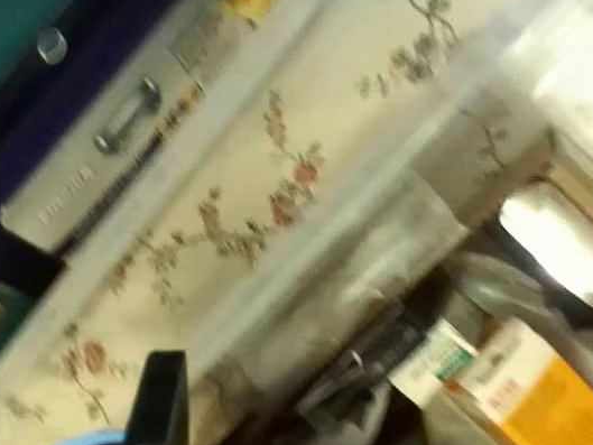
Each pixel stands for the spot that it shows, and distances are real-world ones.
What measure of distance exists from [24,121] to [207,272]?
7.97 inches

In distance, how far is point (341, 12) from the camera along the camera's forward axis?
1.562ft

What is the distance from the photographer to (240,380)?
44.8cm

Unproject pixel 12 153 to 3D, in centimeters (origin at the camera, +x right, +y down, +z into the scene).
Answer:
(-12.6, -3.1, 36.3)

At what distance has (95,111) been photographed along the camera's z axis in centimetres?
37.6

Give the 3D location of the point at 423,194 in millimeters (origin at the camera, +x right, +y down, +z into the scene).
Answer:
(60, -13, 399)

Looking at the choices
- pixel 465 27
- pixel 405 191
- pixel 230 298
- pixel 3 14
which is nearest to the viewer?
pixel 3 14

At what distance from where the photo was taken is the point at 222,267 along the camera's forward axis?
0.535 meters

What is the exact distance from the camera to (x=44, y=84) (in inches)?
14.20

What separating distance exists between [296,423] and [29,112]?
0.693ft

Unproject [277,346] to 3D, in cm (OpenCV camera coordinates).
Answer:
(-1.0, 6.6, 43.3)

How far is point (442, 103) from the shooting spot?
0.479 metres

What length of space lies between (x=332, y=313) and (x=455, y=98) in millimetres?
150

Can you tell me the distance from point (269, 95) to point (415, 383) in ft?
0.621

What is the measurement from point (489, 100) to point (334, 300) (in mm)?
153

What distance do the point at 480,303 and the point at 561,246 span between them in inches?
1.94

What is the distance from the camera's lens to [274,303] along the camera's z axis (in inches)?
17.33

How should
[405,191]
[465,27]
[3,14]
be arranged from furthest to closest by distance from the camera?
[465,27]
[405,191]
[3,14]

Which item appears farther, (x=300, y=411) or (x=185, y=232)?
(x=185, y=232)

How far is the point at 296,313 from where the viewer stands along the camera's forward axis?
42.4 cm

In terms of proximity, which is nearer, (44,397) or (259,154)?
(259,154)

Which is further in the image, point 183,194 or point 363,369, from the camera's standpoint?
point 183,194

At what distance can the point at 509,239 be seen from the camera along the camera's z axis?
1.412ft
